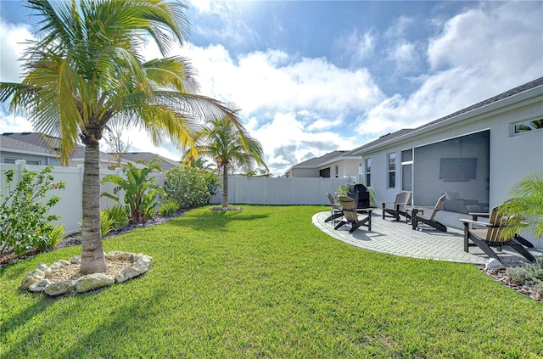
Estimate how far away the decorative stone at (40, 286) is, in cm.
366.0
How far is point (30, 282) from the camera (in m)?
3.73
